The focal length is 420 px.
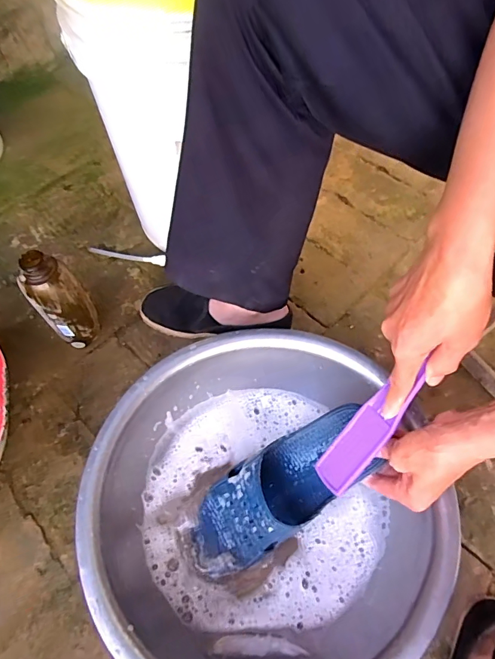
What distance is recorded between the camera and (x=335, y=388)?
1.783 ft

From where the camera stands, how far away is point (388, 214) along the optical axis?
79.2cm

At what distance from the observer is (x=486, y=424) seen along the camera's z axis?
340 mm

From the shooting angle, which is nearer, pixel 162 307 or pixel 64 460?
pixel 64 460

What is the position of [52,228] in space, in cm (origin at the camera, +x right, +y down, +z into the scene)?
(-34.5, -17.9, 76.2)

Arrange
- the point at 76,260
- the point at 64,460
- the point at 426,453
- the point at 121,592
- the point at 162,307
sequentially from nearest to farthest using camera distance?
the point at 426,453
the point at 121,592
the point at 64,460
the point at 162,307
the point at 76,260

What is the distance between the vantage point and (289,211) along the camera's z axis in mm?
454

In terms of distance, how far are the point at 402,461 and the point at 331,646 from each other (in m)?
0.200

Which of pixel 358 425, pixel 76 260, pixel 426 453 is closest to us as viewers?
pixel 426 453

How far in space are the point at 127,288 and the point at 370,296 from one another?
40.4 cm

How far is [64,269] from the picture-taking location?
1.762ft

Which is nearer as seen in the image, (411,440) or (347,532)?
(411,440)

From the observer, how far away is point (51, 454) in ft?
1.845

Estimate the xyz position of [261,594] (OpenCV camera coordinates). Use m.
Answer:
(0.016, 0.297, 0.461)

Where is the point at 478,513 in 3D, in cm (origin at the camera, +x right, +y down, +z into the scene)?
(29.1, 23.2, 52.1)

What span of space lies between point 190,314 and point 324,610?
0.407 m

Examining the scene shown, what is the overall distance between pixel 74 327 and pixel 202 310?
0.176m

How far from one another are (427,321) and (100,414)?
45.7 centimetres

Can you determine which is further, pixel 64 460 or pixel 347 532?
pixel 64 460

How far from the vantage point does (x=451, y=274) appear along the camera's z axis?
0.308m

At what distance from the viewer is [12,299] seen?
0.688 m

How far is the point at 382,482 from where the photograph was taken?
433 millimetres

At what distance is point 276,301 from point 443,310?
0.263 metres
